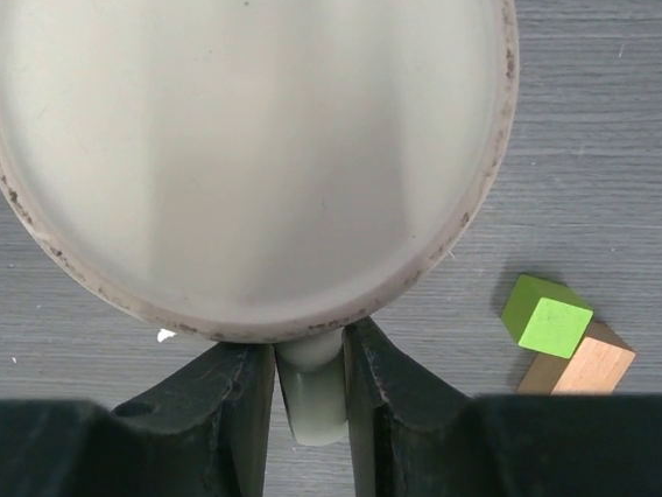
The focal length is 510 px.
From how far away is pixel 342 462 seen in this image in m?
0.269

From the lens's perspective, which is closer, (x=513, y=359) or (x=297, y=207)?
(x=297, y=207)

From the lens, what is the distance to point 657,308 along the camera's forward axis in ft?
0.777

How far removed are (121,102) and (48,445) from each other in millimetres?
73

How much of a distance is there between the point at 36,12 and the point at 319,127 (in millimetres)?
54

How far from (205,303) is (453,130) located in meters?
0.057

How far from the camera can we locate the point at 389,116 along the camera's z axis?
0.307ft

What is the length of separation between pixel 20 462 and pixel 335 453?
0.258 m

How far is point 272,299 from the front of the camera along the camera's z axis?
0.097 meters

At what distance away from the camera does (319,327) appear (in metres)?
0.100

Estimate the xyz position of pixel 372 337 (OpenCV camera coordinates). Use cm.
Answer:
(0.9, 2.0, 11.2)

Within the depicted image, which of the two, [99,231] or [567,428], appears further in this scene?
[99,231]

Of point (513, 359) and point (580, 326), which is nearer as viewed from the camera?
point (580, 326)

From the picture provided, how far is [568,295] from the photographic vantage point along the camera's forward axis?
0.720 ft

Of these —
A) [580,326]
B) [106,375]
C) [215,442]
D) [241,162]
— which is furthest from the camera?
[106,375]

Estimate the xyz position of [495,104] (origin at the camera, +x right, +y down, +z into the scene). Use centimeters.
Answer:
(3.1, -2.7, 9.4)

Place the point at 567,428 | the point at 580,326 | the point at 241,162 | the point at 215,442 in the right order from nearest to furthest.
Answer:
the point at 567,428
the point at 215,442
the point at 241,162
the point at 580,326

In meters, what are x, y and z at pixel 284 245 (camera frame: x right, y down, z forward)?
(-0.009, -0.001, 0.096)

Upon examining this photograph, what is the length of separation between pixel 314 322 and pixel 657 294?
0.205 meters

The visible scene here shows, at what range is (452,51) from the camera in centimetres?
9.3

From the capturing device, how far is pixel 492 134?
95 millimetres

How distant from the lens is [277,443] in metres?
0.268

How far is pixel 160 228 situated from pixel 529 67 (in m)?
0.169
